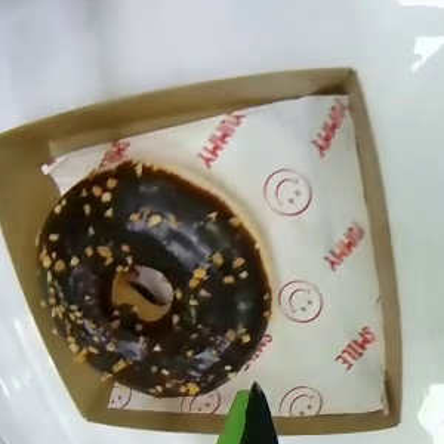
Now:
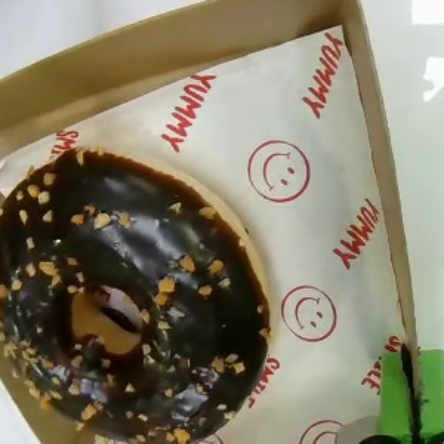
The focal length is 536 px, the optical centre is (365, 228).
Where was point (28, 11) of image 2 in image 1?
[50, 84]
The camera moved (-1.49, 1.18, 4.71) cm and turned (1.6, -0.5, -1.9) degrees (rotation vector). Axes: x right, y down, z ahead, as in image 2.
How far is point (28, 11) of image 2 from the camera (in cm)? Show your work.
In image 1: (50, 84)
Lens distortion: too large to triangulate
Depth by eye ≈ 13.1 cm
